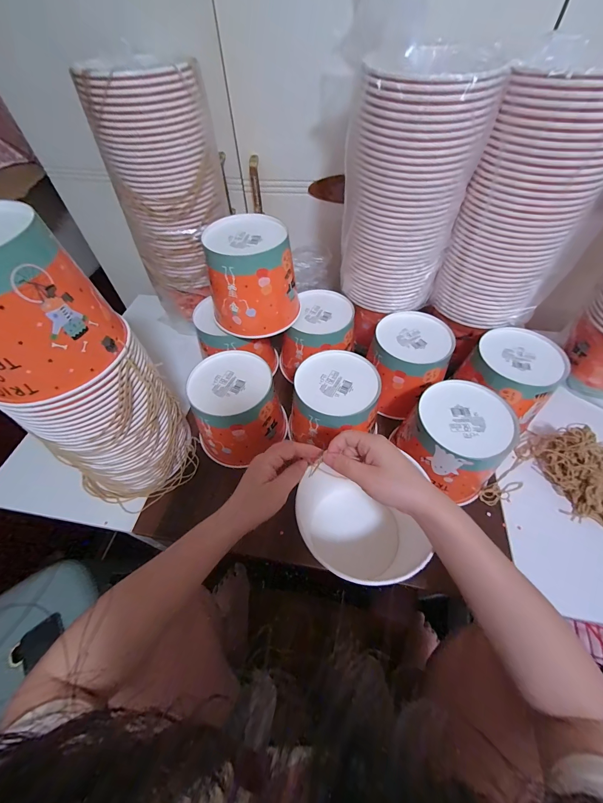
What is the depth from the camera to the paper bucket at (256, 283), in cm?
50.4
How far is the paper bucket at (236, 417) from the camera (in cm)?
50.6
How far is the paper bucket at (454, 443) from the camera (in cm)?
45.8
